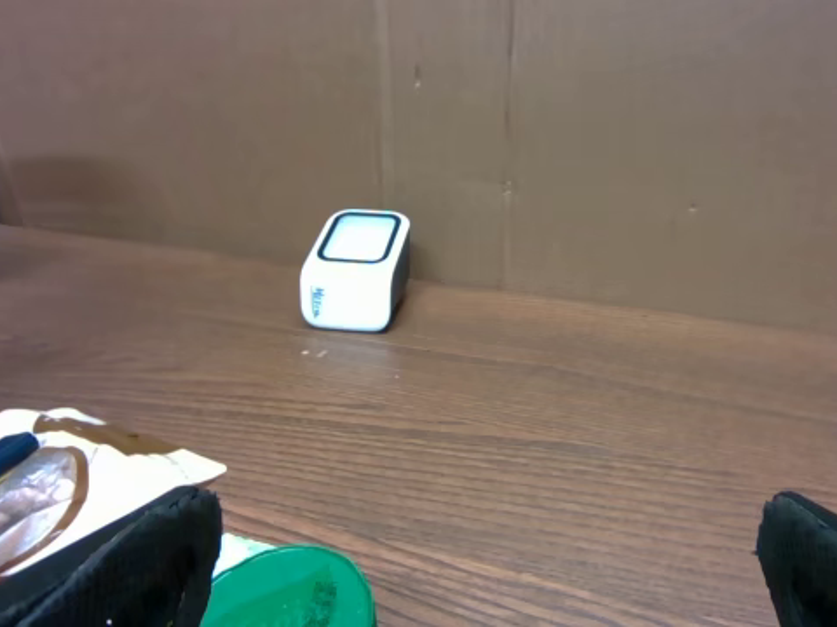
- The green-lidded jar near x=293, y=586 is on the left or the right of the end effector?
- The answer is left.
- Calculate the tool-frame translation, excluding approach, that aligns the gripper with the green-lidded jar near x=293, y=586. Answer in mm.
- Shift 70 millimetres to the left and 100 millimetres down.
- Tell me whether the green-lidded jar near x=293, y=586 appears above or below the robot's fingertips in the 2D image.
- In the 2D image, the green-lidded jar near x=293, y=586 is below the robot's fingertips.
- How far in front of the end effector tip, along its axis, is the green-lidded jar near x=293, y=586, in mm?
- I'd say 68 millimetres.
